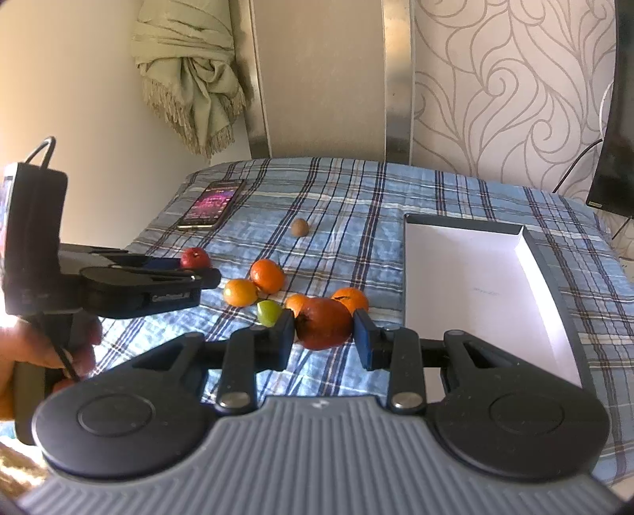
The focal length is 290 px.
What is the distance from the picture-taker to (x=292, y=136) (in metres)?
0.657

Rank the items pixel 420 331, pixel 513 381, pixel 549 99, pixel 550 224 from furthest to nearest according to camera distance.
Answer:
pixel 549 99 > pixel 550 224 > pixel 420 331 > pixel 513 381

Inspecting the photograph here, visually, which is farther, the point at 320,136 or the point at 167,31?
the point at 320,136

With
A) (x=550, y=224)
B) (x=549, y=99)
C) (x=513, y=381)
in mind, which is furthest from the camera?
(x=549, y=99)

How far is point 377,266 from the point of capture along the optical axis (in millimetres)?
347

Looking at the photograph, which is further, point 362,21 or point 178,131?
point 178,131

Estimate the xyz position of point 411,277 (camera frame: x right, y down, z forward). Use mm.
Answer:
(101, 38, 322)

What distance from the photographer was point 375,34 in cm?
46.3

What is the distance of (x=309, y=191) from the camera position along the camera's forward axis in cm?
50.4

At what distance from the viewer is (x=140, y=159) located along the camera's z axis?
1.812 ft

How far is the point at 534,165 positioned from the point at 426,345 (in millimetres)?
687

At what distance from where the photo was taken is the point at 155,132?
570 mm

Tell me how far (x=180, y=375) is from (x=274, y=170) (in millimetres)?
534

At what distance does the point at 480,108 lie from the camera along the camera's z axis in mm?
521

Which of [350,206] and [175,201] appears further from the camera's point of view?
[175,201]

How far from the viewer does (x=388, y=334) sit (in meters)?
0.096

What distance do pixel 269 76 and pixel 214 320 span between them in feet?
1.770

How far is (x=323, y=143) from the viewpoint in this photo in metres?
0.644

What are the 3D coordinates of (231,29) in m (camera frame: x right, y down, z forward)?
(-0.202, -0.481, 0.512)

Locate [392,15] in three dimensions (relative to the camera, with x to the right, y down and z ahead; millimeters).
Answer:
(133, -427, 418)

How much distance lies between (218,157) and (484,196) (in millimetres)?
649

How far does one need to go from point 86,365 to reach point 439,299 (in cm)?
32.4

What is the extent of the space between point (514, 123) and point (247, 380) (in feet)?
2.279
